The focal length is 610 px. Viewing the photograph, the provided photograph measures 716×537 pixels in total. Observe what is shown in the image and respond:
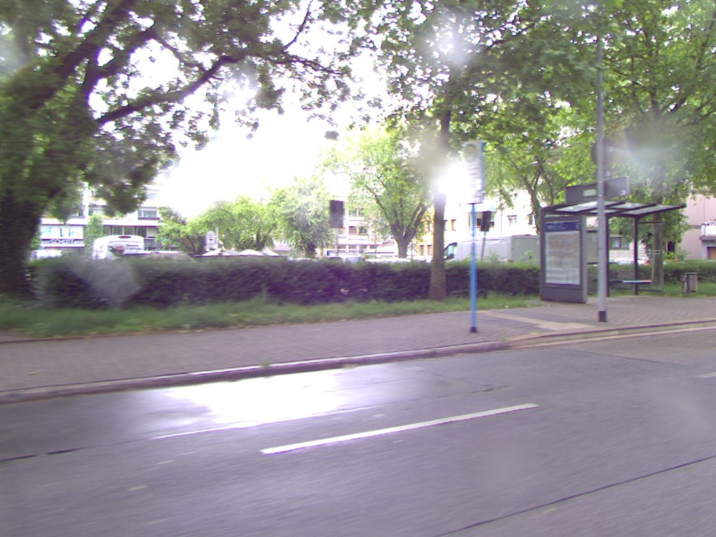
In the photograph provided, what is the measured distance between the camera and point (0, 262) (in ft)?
52.4

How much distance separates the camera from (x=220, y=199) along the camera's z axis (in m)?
77.3

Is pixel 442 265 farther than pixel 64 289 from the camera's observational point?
Yes

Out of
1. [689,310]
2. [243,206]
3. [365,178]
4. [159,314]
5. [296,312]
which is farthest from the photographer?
[243,206]

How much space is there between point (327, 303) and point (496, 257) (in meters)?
8.49

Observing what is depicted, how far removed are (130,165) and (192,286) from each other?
20.2 ft

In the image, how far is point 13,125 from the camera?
1087 centimetres

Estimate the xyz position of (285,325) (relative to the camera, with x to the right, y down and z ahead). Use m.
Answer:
(-1.37, 1.02, 11.42)

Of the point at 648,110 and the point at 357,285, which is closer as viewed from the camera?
the point at 357,285

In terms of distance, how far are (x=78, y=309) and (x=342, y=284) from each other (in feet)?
24.4

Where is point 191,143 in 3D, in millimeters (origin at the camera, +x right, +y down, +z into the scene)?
(-7028, -5041, 25154)

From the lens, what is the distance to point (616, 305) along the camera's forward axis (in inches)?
609

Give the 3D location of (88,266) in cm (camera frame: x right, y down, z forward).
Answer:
(-577, -4, 1277)

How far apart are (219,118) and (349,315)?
17028 mm

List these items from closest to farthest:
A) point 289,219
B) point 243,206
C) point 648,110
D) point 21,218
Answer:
point 21,218
point 648,110
point 289,219
point 243,206

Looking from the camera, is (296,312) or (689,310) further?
(689,310)

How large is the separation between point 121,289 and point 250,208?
63.1m

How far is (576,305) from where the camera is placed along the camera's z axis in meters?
15.1

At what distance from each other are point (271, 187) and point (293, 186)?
437cm

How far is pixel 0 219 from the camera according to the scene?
52.3 feet

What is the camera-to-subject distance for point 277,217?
66586 millimetres

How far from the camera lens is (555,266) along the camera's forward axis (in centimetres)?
1768

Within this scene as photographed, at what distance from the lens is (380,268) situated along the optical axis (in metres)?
17.2
